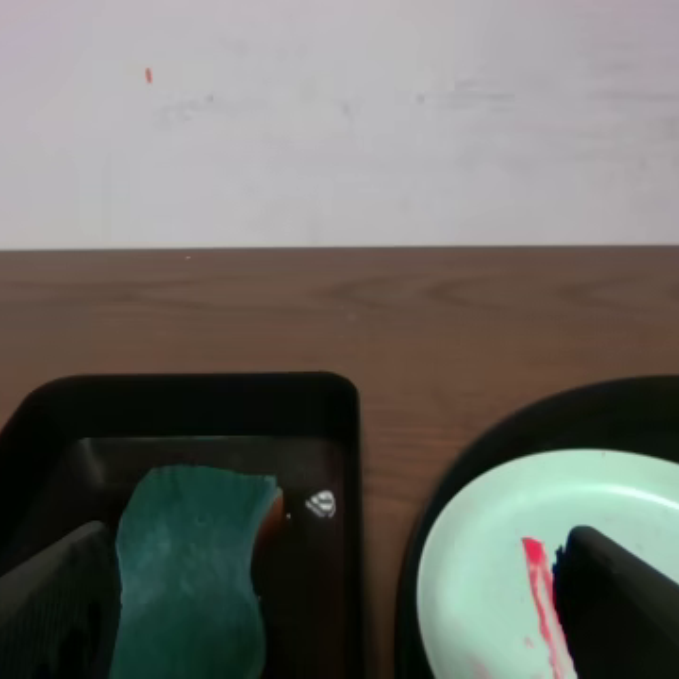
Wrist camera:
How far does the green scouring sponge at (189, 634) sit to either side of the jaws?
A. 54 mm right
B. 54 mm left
B.
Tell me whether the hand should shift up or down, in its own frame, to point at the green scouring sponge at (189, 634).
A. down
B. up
A.
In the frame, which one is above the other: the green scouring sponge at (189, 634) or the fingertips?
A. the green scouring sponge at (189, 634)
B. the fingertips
B.
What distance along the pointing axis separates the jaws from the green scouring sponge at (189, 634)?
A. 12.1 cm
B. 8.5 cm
B.
